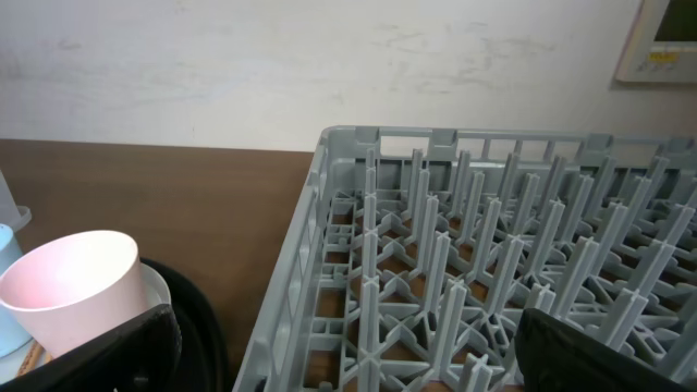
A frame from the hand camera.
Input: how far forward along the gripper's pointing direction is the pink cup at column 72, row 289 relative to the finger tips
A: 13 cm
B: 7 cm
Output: A: 13 cm
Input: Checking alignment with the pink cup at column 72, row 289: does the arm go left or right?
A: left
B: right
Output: A: left
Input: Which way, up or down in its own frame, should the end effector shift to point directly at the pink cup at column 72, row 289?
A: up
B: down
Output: B: down
